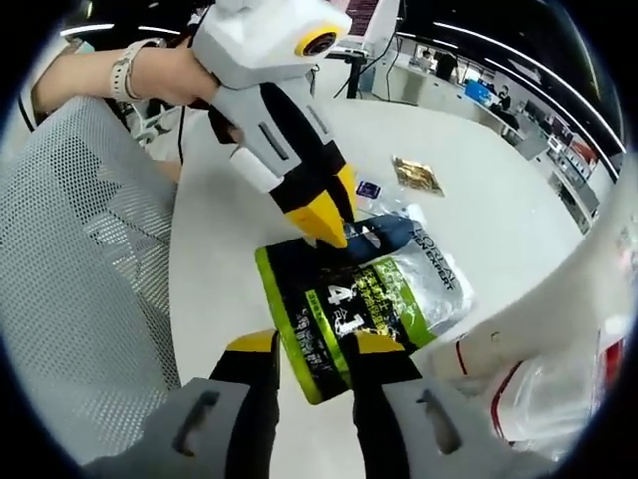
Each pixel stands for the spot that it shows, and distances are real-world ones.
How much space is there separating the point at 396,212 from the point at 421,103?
2.967 m

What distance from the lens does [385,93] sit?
2680mm

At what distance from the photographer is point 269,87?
109 mm

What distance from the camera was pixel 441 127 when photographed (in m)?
0.403

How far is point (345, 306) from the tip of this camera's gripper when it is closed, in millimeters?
15

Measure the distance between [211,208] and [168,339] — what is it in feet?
0.411

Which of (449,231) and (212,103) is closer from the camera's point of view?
(212,103)

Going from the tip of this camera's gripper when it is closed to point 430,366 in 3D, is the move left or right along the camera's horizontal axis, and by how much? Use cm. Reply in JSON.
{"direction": "right", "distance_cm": 6.7}

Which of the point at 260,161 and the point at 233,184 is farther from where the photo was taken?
the point at 233,184

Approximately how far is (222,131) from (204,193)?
0.353 feet

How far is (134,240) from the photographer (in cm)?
13.3

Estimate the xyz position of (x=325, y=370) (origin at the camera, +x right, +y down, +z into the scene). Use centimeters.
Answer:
(0.6, 7.7, 10.8)

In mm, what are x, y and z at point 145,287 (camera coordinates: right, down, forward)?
(-140, 39, 128)

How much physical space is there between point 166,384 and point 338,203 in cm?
19.5

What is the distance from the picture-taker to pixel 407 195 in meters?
0.214

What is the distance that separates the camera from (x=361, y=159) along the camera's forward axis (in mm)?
248

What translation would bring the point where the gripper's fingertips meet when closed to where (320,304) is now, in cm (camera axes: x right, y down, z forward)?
(-0.8, -1.4, 0.5)

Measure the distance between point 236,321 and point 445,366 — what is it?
13.7cm

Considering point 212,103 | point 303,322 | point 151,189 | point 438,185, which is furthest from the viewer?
point 438,185

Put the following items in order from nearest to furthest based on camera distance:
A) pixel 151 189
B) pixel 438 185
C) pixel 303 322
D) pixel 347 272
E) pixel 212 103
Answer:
pixel 212 103 → pixel 303 322 → pixel 347 272 → pixel 151 189 → pixel 438 185

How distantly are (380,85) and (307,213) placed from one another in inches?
144.95

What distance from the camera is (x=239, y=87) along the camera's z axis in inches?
3.39

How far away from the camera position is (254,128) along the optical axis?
3.93 inches

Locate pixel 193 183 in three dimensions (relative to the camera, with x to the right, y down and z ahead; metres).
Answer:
(-0.137, -0.064, 0.203)

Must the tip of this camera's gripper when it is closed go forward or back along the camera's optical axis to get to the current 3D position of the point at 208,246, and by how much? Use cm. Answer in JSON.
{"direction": "forward", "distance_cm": 2.9}

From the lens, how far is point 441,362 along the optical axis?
0.333 ft

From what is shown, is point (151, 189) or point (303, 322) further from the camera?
point (151, 189)
